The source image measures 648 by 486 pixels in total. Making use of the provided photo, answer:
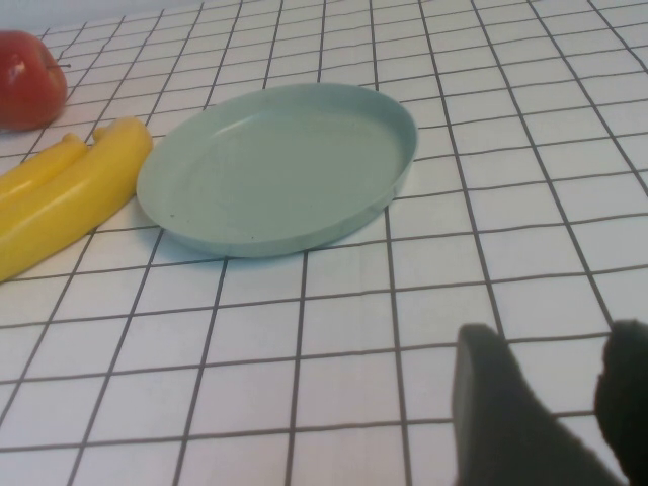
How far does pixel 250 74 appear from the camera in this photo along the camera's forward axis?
1.913 feet

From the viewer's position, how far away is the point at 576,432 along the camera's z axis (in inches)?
9.83

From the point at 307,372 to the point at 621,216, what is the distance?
0.642ft

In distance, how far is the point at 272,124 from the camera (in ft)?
1.601

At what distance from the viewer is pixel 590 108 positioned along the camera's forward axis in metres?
0.435

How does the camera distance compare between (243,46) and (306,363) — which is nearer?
(306,363)

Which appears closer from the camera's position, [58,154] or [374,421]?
[374,421]

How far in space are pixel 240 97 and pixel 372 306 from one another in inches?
9.67

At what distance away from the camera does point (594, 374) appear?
0.884 feet

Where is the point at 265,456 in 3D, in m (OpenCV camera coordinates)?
(-0.024, 0.087, 0.267)

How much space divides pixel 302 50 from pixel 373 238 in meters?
0.312

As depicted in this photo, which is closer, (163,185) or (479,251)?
(479,251)

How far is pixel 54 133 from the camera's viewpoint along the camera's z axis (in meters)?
0.560

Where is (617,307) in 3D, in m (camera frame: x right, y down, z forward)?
(0.141, 0.024, 0.296)

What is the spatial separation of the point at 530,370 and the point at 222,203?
0.756ft

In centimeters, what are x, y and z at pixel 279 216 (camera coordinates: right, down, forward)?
(-2.7, -2.6, 39.4)

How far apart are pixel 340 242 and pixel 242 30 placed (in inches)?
15.51

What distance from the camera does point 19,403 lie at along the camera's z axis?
0.316 meters

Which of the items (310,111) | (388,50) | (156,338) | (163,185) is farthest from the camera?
(388,50)

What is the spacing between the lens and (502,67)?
50.6 cm

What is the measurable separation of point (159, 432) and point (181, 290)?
9.8 centimetres

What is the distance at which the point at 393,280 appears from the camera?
337mm

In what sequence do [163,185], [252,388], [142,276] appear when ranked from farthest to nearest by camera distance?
[163,185]
[142,276]
[252,388]
